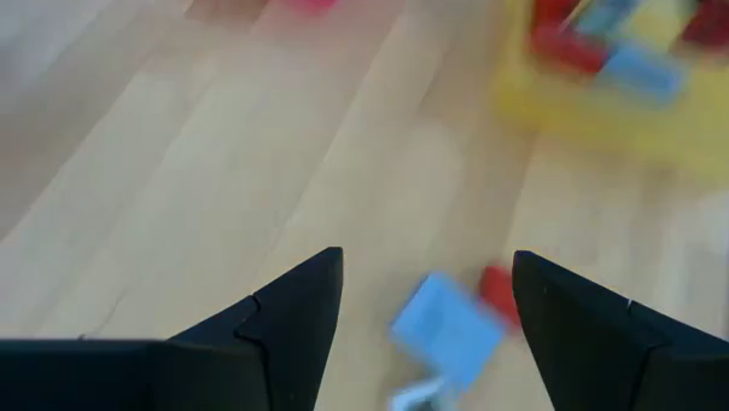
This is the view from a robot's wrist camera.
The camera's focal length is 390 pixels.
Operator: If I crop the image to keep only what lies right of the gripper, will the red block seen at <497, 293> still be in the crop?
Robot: yes
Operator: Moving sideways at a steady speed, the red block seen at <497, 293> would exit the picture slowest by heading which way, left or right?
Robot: left
